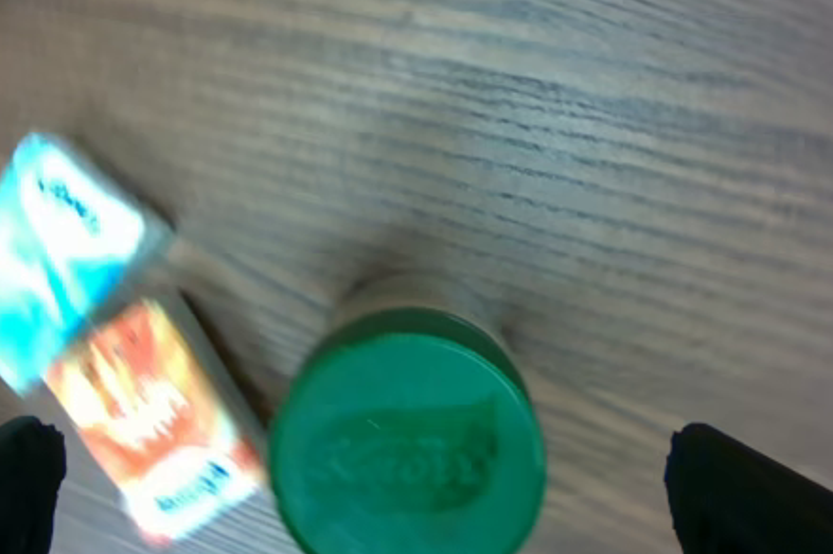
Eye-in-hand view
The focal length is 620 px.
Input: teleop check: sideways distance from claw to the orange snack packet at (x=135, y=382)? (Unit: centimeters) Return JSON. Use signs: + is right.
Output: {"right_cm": -8.3}
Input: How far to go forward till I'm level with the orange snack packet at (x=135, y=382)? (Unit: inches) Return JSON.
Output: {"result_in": 3.8}
